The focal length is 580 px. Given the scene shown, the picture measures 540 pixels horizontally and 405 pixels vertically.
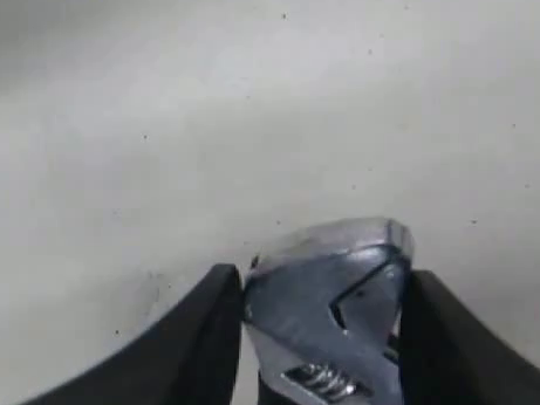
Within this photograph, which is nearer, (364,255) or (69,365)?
(364,255)

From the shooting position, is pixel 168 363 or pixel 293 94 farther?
pixel 293 94

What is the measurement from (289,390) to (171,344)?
0.173 ft

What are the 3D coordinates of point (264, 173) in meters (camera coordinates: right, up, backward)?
(-0.002, 0.011, -0.212)

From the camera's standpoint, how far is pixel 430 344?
0.096 metres

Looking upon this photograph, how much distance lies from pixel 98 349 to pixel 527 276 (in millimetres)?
164

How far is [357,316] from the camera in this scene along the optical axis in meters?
0.117

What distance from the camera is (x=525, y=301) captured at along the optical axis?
8.87 inches

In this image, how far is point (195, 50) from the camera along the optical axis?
0.204 m

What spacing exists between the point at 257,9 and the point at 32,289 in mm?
126

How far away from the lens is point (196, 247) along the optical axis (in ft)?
0.702

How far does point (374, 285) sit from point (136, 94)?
0.125m

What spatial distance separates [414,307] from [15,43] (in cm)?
16.3

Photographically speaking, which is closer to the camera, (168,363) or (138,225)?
(168,363)

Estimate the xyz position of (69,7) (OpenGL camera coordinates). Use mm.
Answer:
(-68, 66, -199)

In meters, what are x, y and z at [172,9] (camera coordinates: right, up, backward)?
(-0.034, 0.067, -0.201)

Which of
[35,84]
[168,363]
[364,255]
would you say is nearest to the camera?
[168,363]

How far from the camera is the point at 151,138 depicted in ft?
0.679

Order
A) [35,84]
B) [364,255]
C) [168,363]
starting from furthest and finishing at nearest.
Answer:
[35,84] > [364,255] > [168,363]

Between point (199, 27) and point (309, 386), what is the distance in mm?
130

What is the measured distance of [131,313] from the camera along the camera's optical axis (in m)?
0.216

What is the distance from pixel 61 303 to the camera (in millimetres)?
213

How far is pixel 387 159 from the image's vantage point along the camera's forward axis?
0.214 meters
